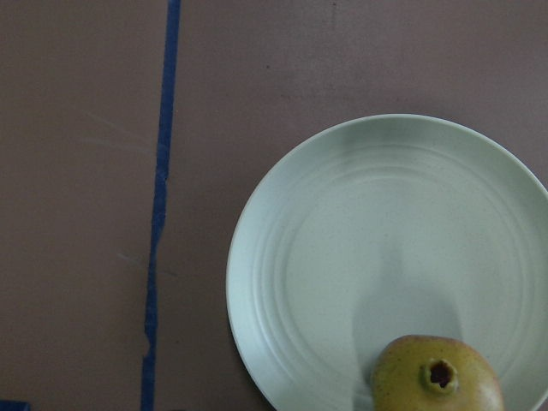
[request] Pick the nearer of point x=493, y=388 and point x=271, y=124.
[reply] point x=493, y=388
[request] For point x=323, y=334 and point x=419, y=381, whose distance to the camera is larger?
[reply] point x=323, y=334
[request] Please report the distance between the lens and point x=512, y=38. Report lengths in m.
[reply] approx. 0.30 meters
[request] How far does point x=355, y=263 sit from point x=323, y=334? Report lengths in m.
[reply] approx. 0.06 meters
